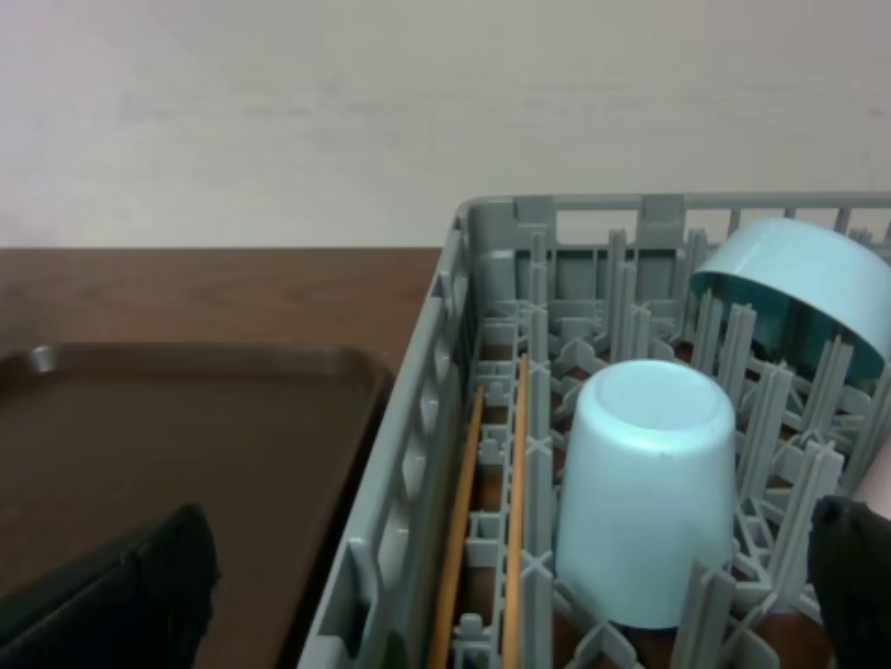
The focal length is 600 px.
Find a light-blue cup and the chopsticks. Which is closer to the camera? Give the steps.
Light-blue cup: pixel (646, 485), depth ~ 20.5 cm
Chopsticks: pixel (463, 521), depth ~ 28.8 cm
Comparison: 20.5 < 28.8
Answer: light-blue cup
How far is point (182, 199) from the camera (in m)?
0.63
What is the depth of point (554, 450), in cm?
34.2
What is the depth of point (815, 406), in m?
0.33
